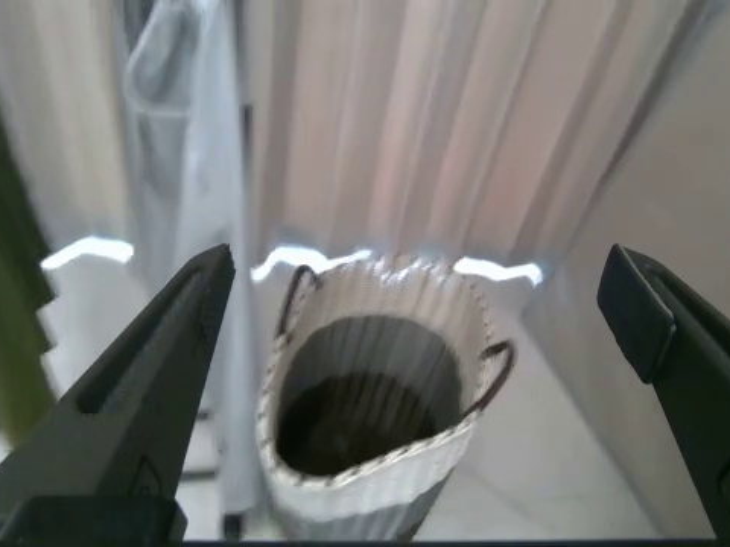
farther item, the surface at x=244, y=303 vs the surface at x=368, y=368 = The surface at x=368, y=368.
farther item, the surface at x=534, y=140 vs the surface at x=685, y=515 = The surface at x=534, y=140.
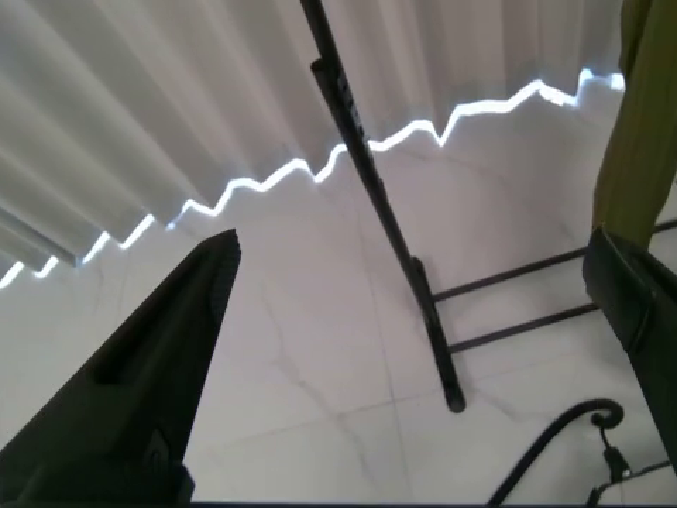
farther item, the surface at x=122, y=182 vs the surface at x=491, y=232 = The surface at x=122, y=182.
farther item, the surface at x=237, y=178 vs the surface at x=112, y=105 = The surface at x=237, y=178.
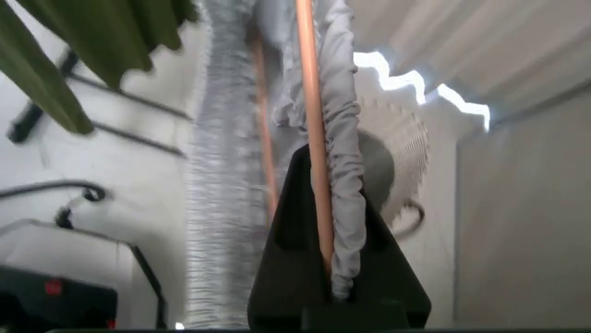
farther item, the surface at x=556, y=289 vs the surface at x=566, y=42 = The surface at x=566, y=42.
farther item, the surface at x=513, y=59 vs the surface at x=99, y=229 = The surface at x=513, y=59.
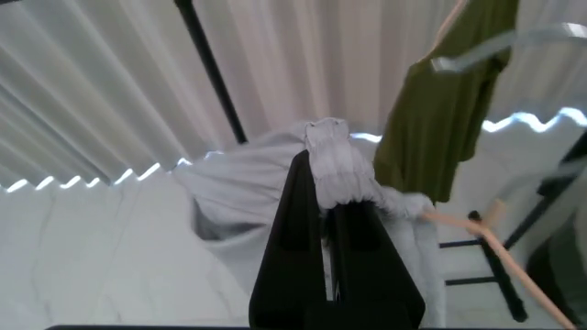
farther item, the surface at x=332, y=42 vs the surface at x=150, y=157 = The surface at x=150, y=157.
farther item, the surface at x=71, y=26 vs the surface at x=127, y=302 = The surface at x=127, y=302.
